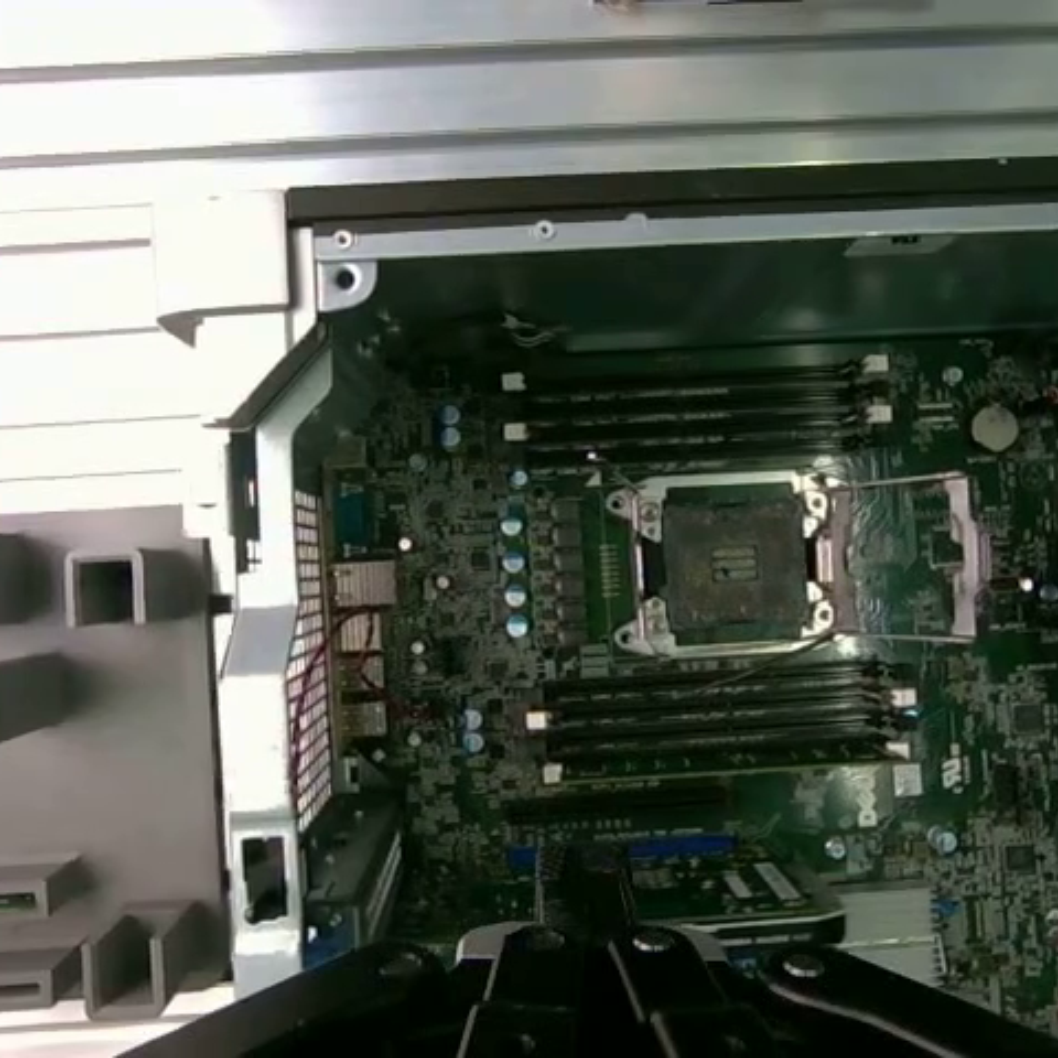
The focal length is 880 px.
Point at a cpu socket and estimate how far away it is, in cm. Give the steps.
Position in the image: (739, 552)
Opposite edges: (632, 569), (844, 557)
Span in the image = sqrt((844 - 632)^2 + (569 - 557)^2) = 212 px
Actual span: about 8.7 cm
Depth = focal length * actual span / span in the image = 880 * 8.7 / 212 = 36.1 cm
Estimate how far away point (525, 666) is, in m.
0.362
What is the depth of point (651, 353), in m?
0.365
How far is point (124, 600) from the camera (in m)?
0.362
